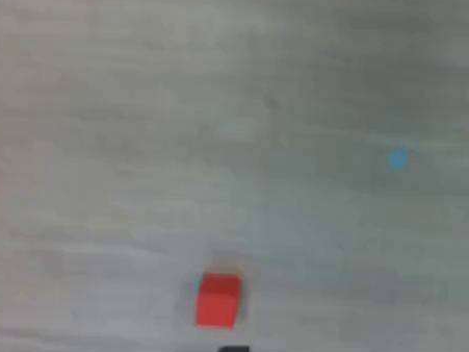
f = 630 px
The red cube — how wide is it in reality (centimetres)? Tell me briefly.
2.7 cm, roughly.
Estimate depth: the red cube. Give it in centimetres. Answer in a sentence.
Its depth is about 41.0 cm.
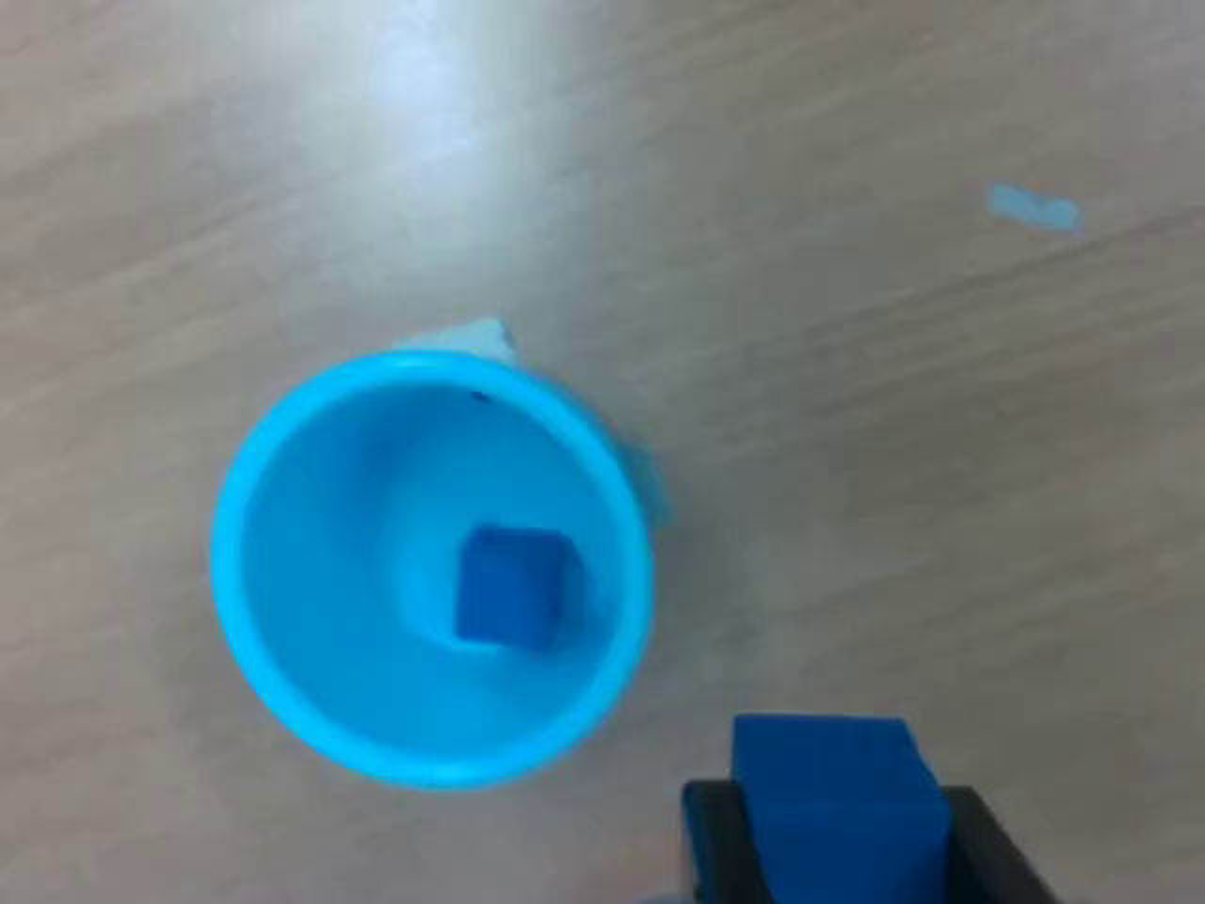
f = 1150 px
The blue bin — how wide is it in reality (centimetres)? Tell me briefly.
10.0 cm, roughly.
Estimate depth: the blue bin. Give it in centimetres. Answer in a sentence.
Its depth is about 31.2 cm.
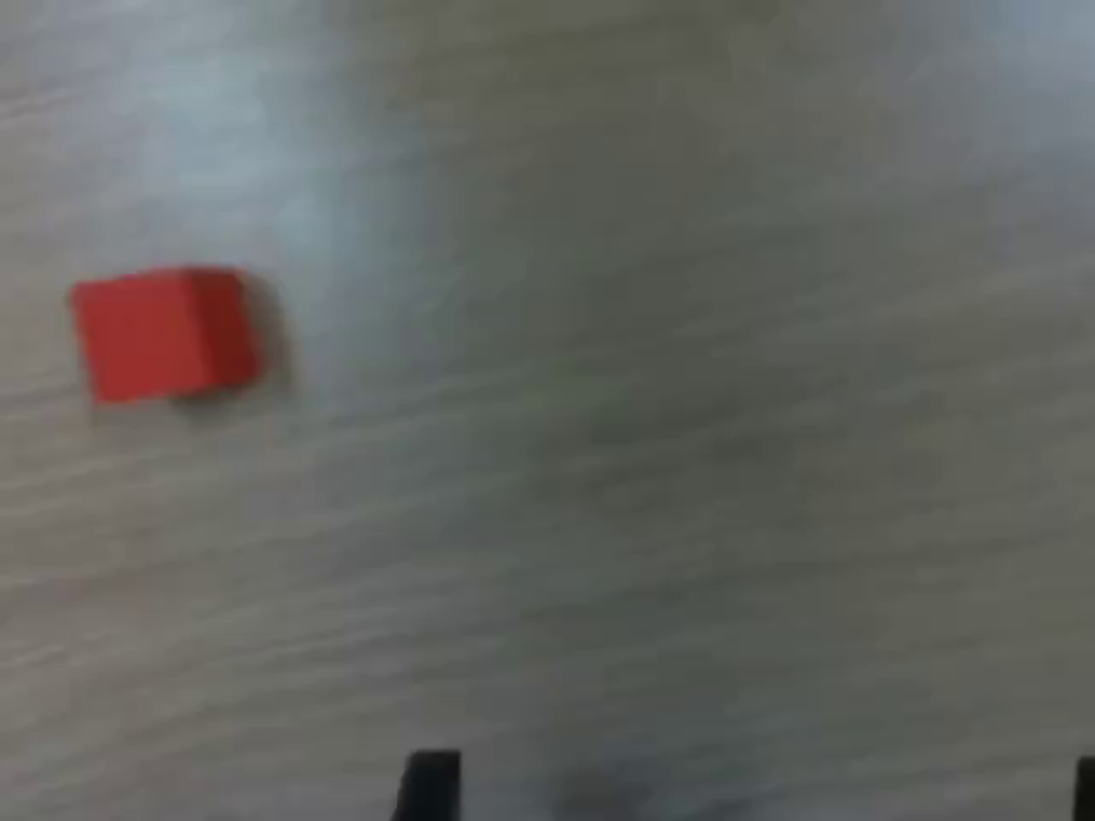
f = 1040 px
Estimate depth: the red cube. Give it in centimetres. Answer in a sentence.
Its depth is about 20.9 cm.
